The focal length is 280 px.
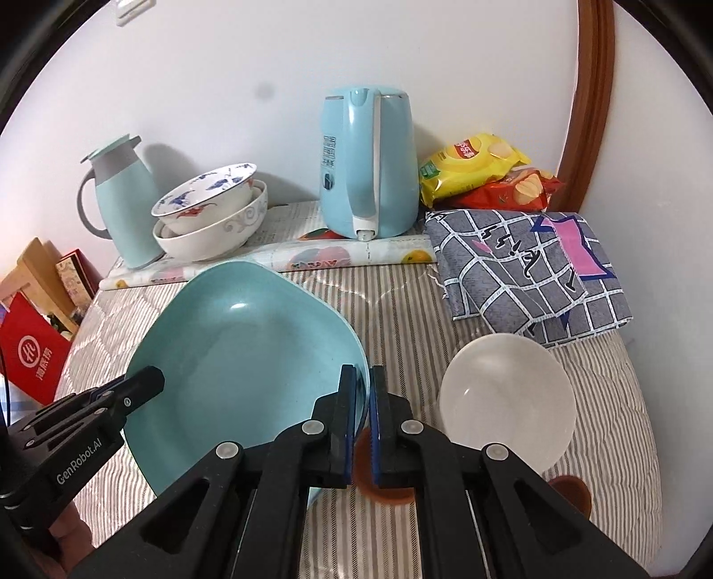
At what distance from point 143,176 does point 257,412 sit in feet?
1.51

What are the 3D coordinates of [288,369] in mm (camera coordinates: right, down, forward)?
(-40, 36, 145)

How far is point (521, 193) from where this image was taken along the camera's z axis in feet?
0.99

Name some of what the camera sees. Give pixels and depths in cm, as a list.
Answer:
- red chip bag (517, 191): 30.8 cm

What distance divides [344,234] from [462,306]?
18.9cm

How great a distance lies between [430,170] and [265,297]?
0.34 metres

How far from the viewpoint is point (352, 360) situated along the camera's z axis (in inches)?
5.13

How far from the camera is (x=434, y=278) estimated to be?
1.078 feet

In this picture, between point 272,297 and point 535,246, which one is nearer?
point 272,297

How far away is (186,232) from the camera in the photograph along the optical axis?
1.025ft

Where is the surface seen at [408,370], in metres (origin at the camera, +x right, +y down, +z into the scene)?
(0.045, 0.066, 0.261)

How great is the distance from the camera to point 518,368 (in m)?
0.21

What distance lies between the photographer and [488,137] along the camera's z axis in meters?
0.35

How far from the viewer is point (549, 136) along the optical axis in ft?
1.24

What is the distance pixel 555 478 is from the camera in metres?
0.15

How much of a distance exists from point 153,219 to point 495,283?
52.8 cm

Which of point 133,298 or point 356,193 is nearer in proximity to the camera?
point 356,193

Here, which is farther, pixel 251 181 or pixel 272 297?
pixel 251 181
